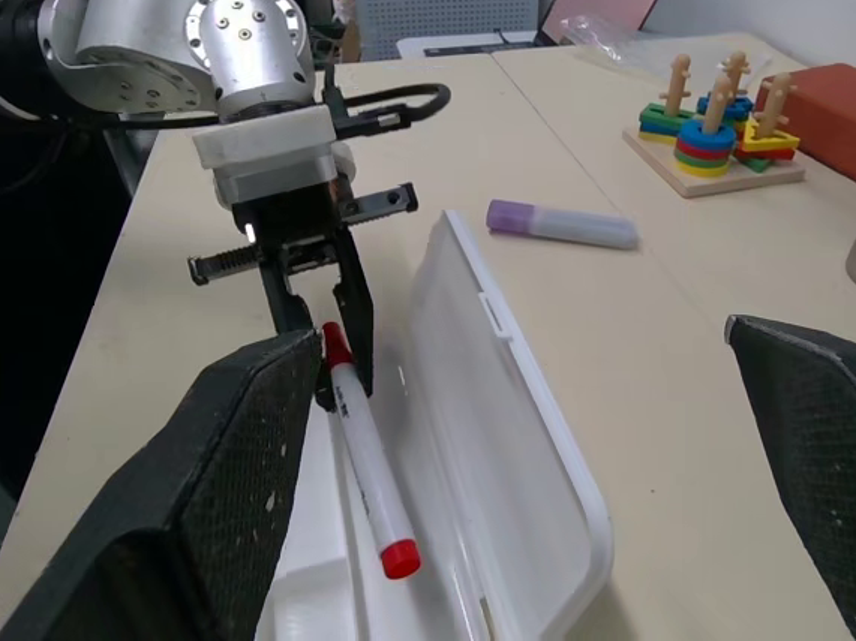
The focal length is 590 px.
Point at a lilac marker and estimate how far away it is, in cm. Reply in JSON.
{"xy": [513, 217], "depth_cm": 44.9}
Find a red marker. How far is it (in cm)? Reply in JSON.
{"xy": [390, 521], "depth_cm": 20.8}
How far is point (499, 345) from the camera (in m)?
0.225
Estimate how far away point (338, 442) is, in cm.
30.0
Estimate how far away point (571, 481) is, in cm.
17.2
